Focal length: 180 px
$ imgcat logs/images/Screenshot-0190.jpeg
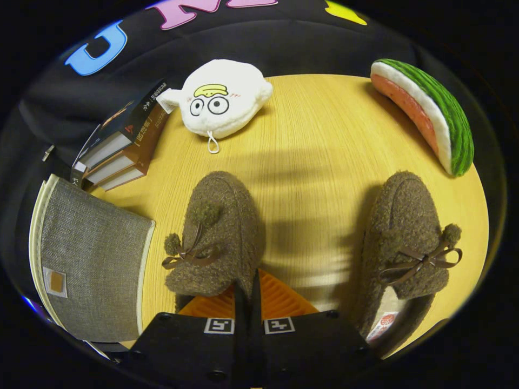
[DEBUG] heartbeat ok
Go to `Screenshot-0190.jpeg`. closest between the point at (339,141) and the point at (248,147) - the point at (339,141)
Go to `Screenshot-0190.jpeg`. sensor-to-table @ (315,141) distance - 24 cm
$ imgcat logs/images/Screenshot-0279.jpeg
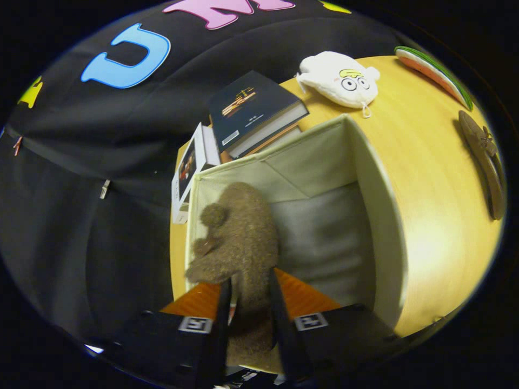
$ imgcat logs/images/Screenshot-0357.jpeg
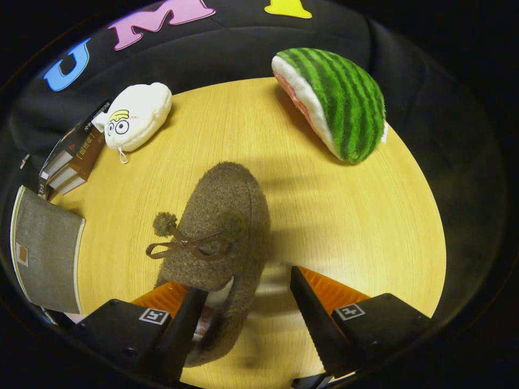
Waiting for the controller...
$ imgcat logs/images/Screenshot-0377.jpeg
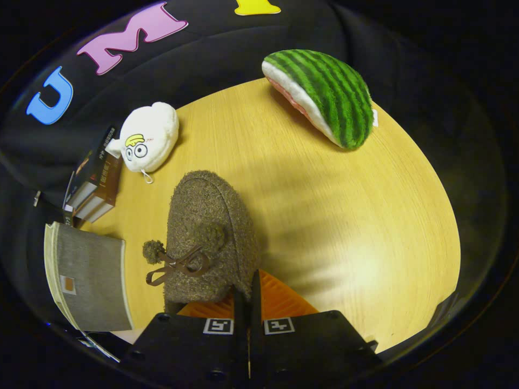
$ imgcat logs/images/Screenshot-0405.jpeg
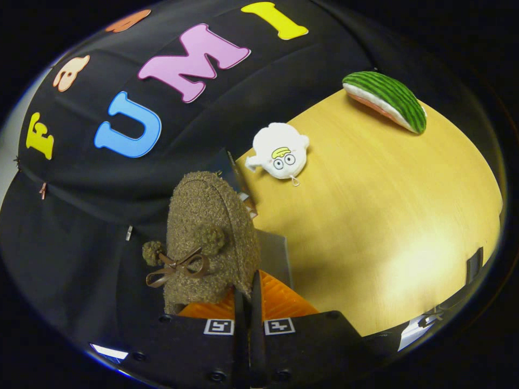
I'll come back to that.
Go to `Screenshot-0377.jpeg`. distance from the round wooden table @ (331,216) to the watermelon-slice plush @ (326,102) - 18 cm
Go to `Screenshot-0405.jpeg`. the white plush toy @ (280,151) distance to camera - 47 cm
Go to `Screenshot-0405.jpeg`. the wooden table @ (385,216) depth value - 31 cm
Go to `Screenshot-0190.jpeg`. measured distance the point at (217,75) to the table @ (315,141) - 20 cm
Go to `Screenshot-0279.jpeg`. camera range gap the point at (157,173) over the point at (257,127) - 58 cm
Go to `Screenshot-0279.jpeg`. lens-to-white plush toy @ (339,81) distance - 25 cm
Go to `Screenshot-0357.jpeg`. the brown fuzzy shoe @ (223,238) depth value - 13 cm
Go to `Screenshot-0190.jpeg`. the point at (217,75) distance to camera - 22 cm
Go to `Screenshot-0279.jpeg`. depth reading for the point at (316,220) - 28 cm
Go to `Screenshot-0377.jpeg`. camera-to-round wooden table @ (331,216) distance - 21 cm
